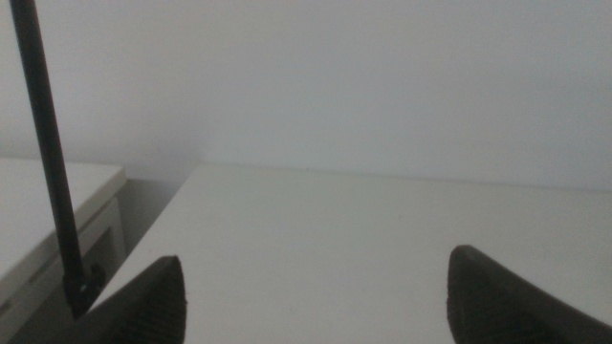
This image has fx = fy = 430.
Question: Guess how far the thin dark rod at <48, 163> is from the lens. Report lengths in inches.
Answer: Its depth is about 15.8 in.

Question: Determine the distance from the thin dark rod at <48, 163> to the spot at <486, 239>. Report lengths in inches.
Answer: I get 18.4 in.

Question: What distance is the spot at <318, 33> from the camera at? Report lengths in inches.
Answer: Around 22.7 in.

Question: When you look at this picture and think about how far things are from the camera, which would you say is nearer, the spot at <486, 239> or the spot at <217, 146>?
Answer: It's the spot at <486, 239>.

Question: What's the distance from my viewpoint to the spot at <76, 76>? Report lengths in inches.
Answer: About 24.7 in.

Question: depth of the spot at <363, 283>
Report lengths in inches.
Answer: 16.7 in from the camera.

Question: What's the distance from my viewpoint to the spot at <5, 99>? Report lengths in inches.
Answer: That's 25.4 in.

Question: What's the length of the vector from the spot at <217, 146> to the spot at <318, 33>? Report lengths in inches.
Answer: Looks like 8.8 in.

